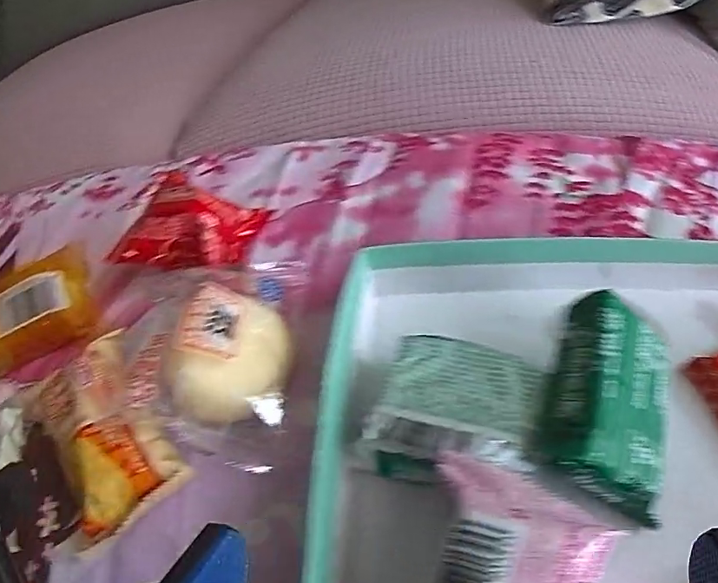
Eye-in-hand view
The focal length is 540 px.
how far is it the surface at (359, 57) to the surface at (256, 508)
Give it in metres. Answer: Close to 0.39 m.
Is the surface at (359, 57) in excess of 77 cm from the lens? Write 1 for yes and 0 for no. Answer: 0
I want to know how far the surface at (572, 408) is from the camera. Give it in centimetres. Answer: The camera is 16 cm from the surface at (572, 408).
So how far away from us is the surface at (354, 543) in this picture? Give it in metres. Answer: About 0.18 m.
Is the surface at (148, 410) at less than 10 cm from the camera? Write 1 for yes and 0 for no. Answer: 0
